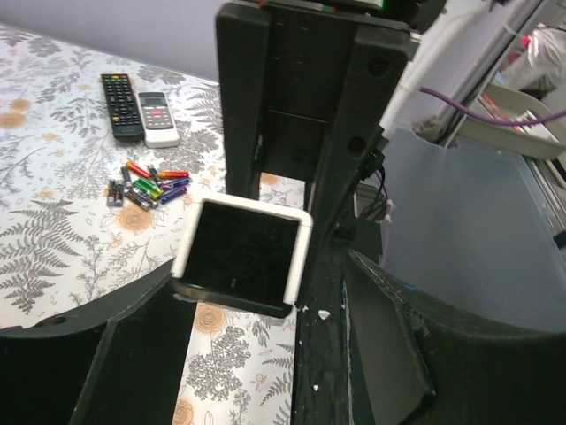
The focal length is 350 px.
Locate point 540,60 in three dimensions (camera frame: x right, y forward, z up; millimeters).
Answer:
(921, 1193, 539)

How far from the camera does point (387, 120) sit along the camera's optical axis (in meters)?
0.45

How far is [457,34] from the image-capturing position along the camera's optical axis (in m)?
0.41

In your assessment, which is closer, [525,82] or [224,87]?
[224,87]

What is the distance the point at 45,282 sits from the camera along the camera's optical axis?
0.39 m

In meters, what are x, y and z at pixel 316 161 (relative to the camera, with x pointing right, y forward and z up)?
(0.022, 0.193, 0.030)

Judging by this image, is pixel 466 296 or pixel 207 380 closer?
pixel 207 380

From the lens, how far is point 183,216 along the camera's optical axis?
0.49 metres

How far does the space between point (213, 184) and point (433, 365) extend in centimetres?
49.9

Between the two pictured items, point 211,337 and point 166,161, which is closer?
point 211,337

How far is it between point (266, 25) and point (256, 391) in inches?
14.16

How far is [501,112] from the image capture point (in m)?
0.94

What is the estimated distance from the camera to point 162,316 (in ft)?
0.33

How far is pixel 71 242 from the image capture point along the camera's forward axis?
16.81 inches

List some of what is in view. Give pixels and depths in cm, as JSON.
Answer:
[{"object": "shorter white remote", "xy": [160, 118], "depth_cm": 58.0}, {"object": "batteries", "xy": [146, 185], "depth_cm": 49.7}, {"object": "black remote", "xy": [119, 106], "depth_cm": 56.5}]

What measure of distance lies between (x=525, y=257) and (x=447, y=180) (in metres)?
0.20

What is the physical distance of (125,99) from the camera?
582 millimetres

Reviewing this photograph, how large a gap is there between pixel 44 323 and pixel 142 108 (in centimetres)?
57.7
